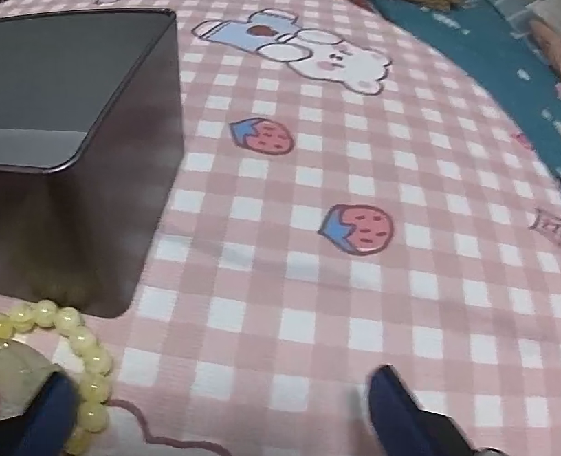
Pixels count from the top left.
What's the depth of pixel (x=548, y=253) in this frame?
I'd estimate 0.183 m.
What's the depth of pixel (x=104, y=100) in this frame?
I'd estimate 0.177 m.
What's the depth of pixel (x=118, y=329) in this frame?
I'd estimate 0.133 m.
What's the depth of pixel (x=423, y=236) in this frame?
I'd estimate 0.177 m.
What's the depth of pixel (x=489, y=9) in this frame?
I'd estimate 1.326 m.
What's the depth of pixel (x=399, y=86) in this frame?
I'd estimate 0.256 m.
